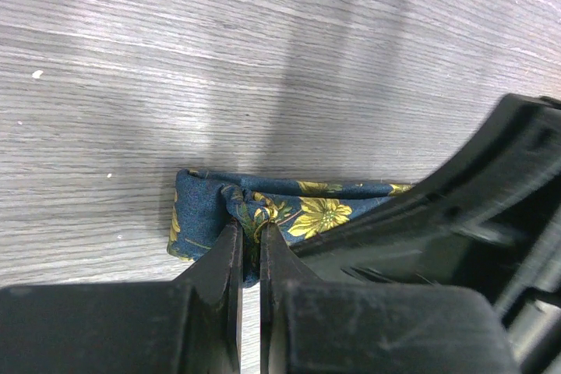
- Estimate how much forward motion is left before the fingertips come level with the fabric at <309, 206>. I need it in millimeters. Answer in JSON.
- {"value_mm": 29}
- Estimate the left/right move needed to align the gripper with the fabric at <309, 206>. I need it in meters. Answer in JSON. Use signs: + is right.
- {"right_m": 0.032}
